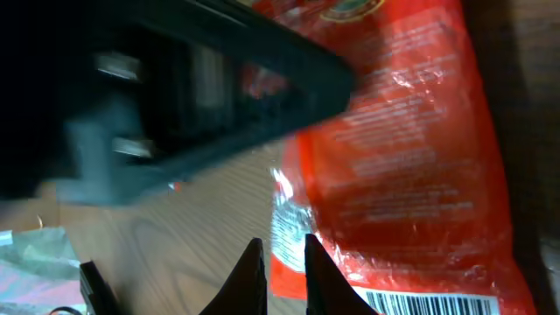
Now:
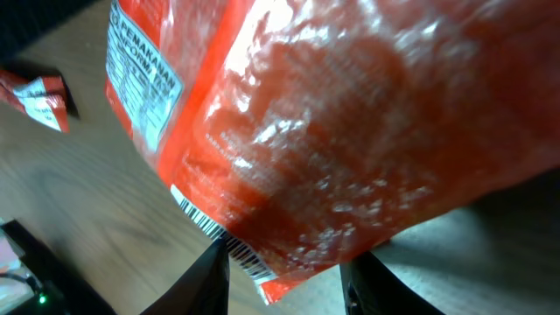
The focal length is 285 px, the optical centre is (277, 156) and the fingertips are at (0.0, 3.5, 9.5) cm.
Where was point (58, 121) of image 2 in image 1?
[174, 182]
